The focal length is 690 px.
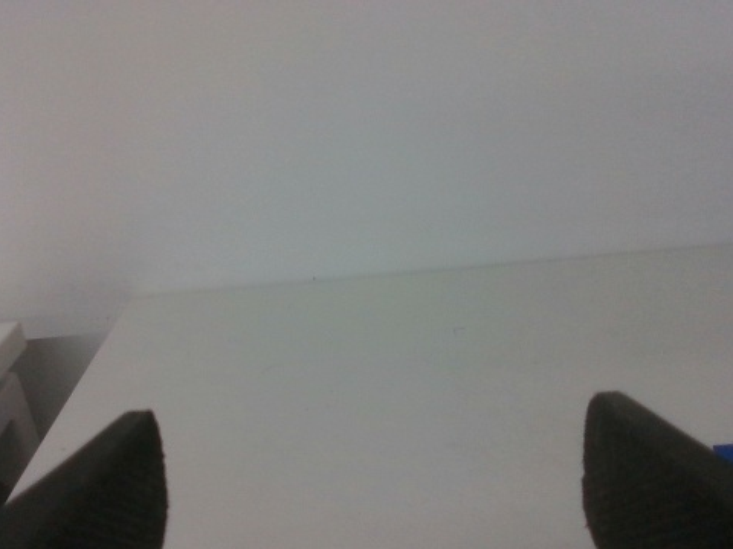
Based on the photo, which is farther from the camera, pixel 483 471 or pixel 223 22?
pixel 223 22

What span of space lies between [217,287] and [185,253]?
46 millimetres

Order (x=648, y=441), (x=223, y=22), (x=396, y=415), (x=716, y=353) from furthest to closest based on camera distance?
(x=223, y=22)
(x=716, y=353)
(x=396, y=415)
(x=648, y=441)

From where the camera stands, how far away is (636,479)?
0.101m

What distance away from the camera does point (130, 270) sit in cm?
66.1

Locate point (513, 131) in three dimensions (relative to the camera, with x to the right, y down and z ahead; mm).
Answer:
(132, -128, 623)

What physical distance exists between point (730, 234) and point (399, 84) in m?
0.352

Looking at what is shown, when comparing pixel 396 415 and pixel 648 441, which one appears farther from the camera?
pixel 396 415

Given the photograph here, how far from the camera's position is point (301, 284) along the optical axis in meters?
0.683

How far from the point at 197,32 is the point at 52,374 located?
37.2 centimetres

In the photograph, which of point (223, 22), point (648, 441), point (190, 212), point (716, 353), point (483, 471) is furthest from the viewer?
point (190, 212)

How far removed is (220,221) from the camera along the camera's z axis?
645 mm

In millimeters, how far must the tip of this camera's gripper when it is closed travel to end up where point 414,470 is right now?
300

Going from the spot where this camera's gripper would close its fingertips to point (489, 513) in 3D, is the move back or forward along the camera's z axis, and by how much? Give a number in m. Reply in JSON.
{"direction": "forward", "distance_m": 0.250}

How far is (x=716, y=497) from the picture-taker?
8.3cm

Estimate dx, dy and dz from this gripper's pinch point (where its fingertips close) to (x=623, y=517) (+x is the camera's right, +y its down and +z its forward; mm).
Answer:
(37, 6, -13)

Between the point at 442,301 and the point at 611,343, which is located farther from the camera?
the point at 442,301

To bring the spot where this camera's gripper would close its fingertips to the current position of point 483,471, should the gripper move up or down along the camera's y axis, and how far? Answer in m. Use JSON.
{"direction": "down", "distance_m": 0.083}

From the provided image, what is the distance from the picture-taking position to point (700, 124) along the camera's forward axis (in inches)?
24.70

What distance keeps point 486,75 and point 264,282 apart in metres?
0.280

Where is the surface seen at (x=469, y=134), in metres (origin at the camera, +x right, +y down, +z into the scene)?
(0.092, -0.125, 0.623)

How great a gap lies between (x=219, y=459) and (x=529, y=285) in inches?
13.35

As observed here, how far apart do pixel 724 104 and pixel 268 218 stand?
422 millimetres

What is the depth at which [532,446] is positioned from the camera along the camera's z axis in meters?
0.419

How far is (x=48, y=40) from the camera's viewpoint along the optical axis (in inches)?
22.78

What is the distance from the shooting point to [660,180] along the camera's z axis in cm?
64.9

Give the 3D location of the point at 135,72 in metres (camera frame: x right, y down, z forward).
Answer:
(-0.198, -0.173, 0.591)
